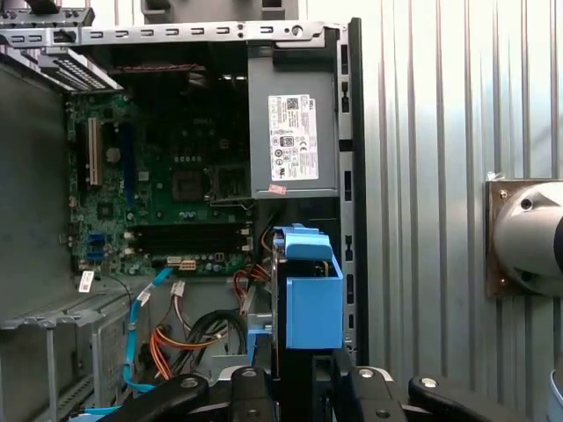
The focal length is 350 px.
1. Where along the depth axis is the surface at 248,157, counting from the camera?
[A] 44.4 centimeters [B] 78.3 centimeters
[A] 44.4 centimeters
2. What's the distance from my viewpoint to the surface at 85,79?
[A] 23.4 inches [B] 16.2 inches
[B] 16.2 inches
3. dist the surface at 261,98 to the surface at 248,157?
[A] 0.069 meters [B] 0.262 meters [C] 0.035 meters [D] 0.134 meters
[D] 0.134 meters
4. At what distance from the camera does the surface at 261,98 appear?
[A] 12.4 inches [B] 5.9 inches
[A] 12.4 inches
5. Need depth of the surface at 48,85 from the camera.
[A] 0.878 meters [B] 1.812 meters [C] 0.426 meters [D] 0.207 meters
[C] 0.426 meters
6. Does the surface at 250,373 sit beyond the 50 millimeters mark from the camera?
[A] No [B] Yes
[B] Yes
